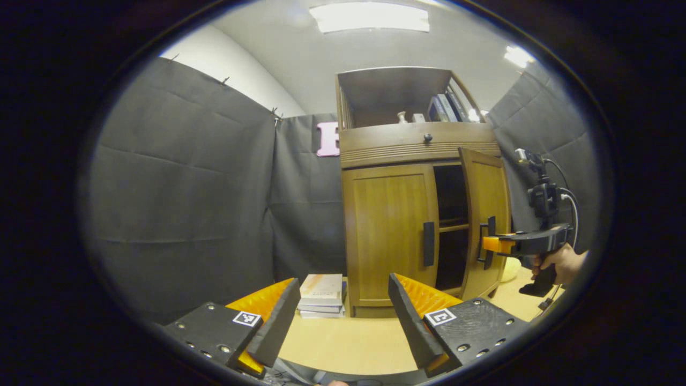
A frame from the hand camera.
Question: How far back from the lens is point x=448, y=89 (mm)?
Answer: 627 millimeters, roughly.

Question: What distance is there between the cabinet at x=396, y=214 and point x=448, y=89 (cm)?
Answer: Close to 84.9 centimeters.

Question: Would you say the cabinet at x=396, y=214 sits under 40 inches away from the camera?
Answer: yes

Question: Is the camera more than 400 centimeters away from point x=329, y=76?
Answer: no

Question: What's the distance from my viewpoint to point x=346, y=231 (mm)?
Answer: Approximately 511 millimeters.

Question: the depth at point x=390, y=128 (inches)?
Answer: That's 21.0 inches.

